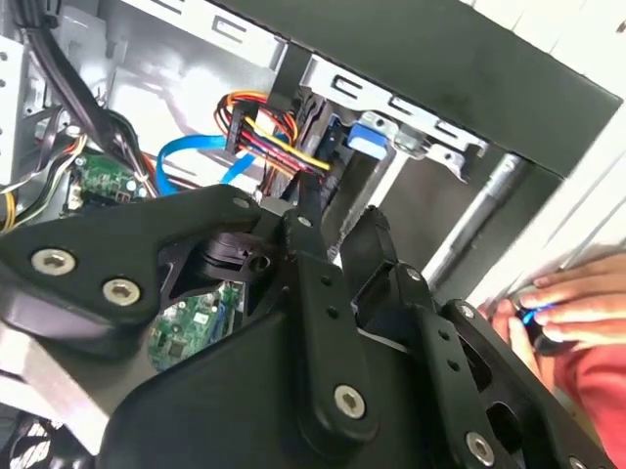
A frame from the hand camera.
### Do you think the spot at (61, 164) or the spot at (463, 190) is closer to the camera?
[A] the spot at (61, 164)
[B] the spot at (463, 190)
B

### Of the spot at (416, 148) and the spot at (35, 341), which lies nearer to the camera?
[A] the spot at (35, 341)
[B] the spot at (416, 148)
A

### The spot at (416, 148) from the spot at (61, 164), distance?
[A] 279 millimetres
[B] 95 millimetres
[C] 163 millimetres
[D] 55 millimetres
A

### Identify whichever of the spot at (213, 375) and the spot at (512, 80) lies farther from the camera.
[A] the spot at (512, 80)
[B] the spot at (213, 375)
A

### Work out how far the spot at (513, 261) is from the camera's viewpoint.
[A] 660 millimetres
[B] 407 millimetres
B

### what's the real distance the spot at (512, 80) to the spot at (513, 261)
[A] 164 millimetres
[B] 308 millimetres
B

